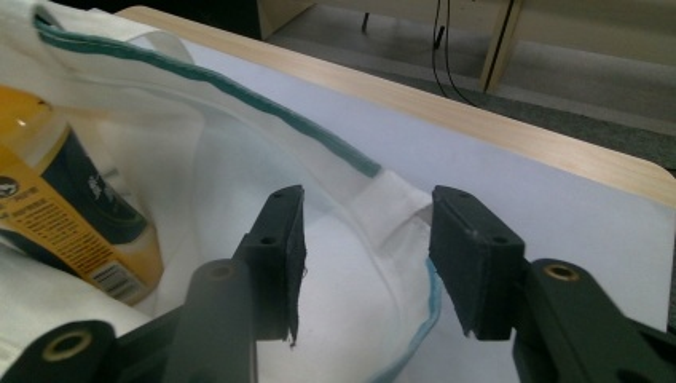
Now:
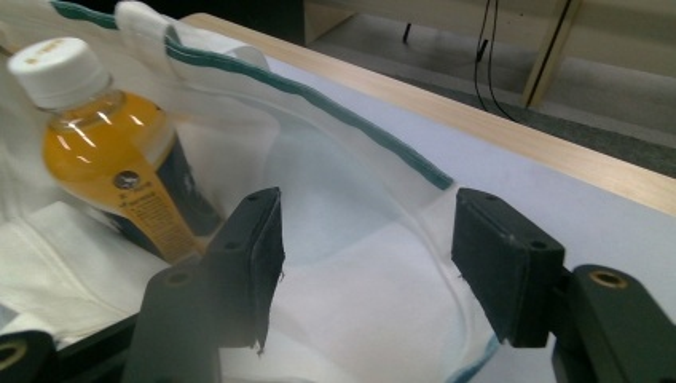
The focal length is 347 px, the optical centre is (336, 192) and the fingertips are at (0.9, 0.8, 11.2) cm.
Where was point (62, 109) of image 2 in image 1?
out of view
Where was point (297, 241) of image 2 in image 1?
[226, 242]
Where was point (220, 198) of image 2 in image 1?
[147, 201]
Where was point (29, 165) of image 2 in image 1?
out of view
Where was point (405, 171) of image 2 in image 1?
[330, 160]
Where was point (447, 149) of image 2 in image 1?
[393, 134]
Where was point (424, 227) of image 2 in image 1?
[356, 218]
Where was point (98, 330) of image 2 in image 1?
out of view
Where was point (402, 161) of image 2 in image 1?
[326, 150]
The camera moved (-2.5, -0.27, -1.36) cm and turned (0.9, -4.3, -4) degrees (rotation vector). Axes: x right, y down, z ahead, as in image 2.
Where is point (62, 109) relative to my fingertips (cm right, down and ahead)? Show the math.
In image 1: out of view, so can't triangulate
Depth by eye ~ 14.6 cm
Right of the camera = (x - centre x) * depth / focal length = (62 - 336) * 14.6 / 347 = -11.5 cm
Down from the camera = (y - centre y) * depth / focal length = (109 - 192) * 14.6 / 347 = -3.5 cm
From the fingertips = (right, down, depth) - fingertips = (-11.5, -3.5, 14.6) - (0.9, 0.8, 11.2) = (-12.4, -4.3, 3.4) cm
Between the fingers? no
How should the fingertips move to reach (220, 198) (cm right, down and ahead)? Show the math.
In image 1: (147, 201)
Lens distortion: small
With the camera's turn undone = (147, 201) rotated by (-0.9, 4.3, 4) degrees = (179, 194)
Parallax in x = 179 - 220 = -41 px
Pixels from centre = 179 - 336 = -157 px
Depth = (focal length * move right - pixels from centre * move ahead) / parallax = (347 * (-2.5) - (-157) * (-1.36)) / (-41) = (-867.5 - 213.52) / (-41) = -1081.02 / (-41) = 26.4 cm
Right of the camera = (x - centre x) * depth / focal length = (220 - 336) * 26.4 / 347 = -8.8 cm
Down from the camera = (y - centre y) * depth / focal length = (198 - 192) * 26.4 / 347 = 0.5 cm
From the fingertips = (right, down, depth) - fingertips = (-8.8, 0.5, 26.4) - (0.9, 0.8, 11.2) = (-9.7, -0.3, 15.2) cm
Between the fingers? no
